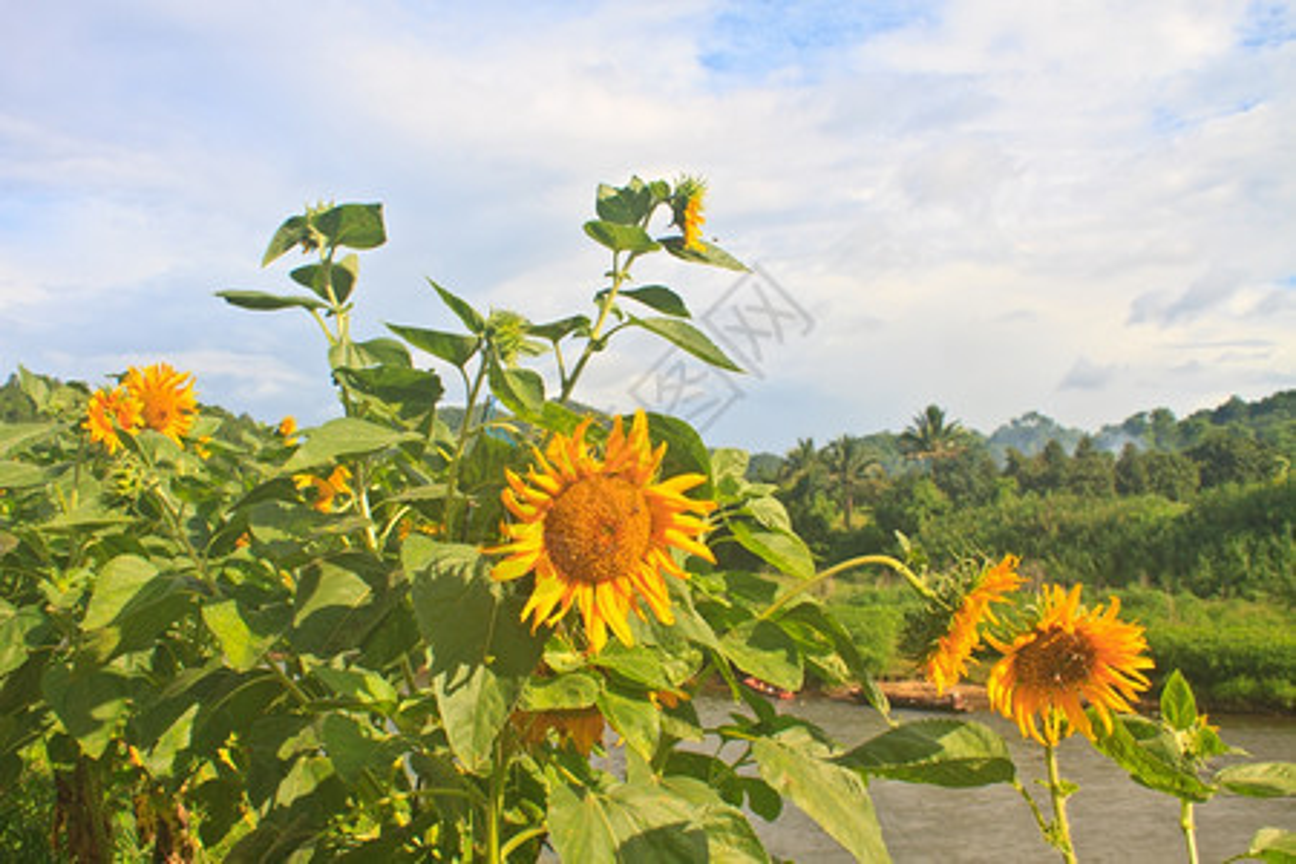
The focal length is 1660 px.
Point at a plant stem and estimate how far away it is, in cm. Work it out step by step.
Position in the image: (597, 326)
Edges: (563, 401), (632, 257)
Span in the image = sqrt((632 - 563)^2 + (401 - 257)^2) = 160 px
Physical span ≈ 13.0 cm
Depth = focal length * physical span / span in the image = 1660 * 13.0 / 160 = 134.9 cm
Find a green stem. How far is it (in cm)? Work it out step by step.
Position in the image: (845, 568)
Edges: (758, 617), (917, 574)
Span in the image = sqrt((917 - 758)^2 + (617 - 574)^2) = 165 px
Physical span ≈ 13.4 cm
Depth = focal length * physical span / span in the image = 1660 * 13.4 / 165 = 134.8 cm
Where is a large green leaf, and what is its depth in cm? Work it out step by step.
Position in the image: (470, 646)
Edges: (450, 545), (488, 764)
Span in the image = sqrt((488 - 450)^2 + (764 - 545)^2) = 222 px
Physical span ≈ 15.0 cm
Depth = focal length * physical span / span in the image = 1660 * 15.0 / 222 = 112.2 cm
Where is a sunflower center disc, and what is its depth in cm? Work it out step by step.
Position in the image: (597, 531)
Edges: (557, 565), (640, 493)
Span in the image = sqrt((640 - 557)^2 + (565 - 493)^2) = 110 px
Physical span ≈ 7.7 cm
Depth = focal length * physical span / span in the image = 1660 * 7.7 / 110 = 116.2 cm
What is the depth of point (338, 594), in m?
1.218
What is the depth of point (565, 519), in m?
1.156
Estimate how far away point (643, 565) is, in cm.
116.6
